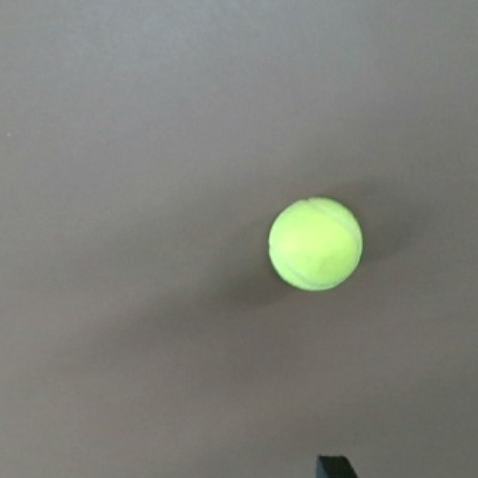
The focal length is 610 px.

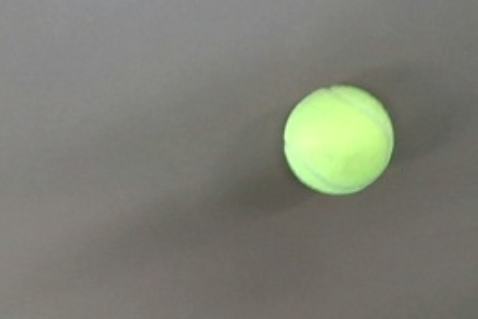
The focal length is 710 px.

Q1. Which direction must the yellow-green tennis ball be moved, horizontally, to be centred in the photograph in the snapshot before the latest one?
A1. Left.

